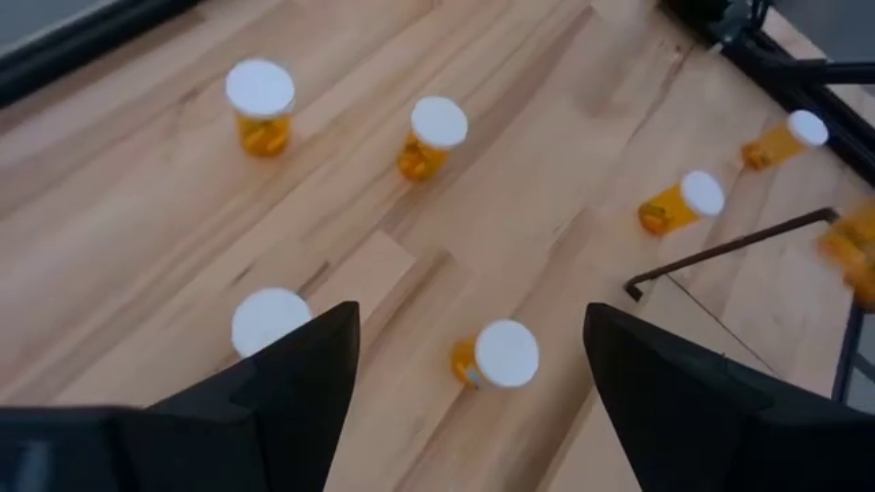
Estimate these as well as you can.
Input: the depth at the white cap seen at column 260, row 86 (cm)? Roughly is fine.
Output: 31 cm
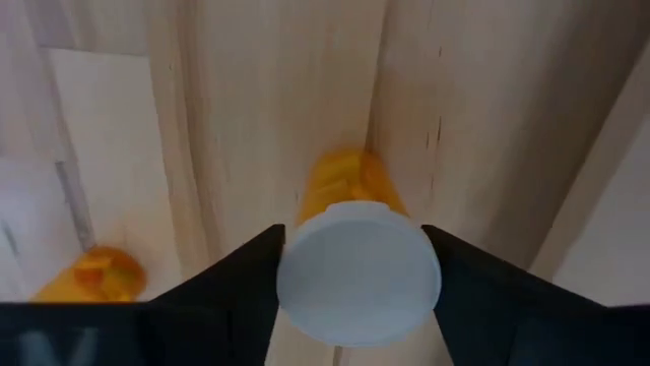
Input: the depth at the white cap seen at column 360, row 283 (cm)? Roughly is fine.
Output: 8 cm
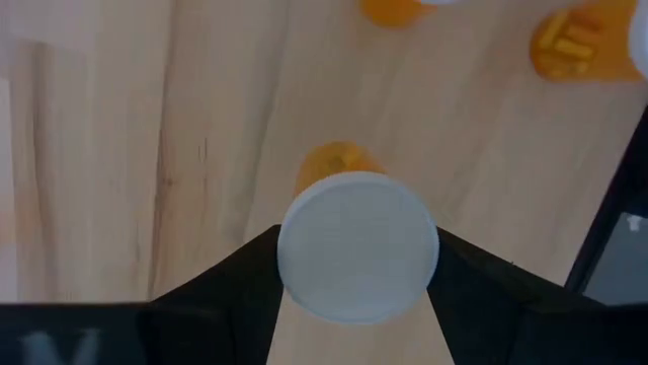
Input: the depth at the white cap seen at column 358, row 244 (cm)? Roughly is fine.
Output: 9 cm
